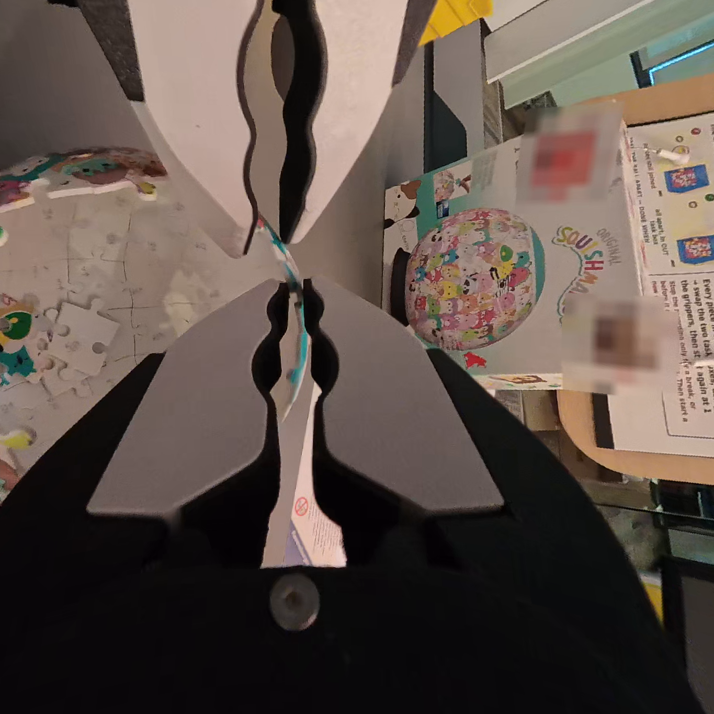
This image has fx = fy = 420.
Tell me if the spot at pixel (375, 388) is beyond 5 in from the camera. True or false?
false

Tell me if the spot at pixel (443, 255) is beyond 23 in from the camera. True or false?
false

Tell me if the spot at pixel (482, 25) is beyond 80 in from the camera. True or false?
true

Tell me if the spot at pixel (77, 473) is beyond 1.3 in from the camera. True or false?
true

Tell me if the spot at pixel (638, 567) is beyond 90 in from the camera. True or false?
true

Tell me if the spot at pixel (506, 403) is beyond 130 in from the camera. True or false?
false

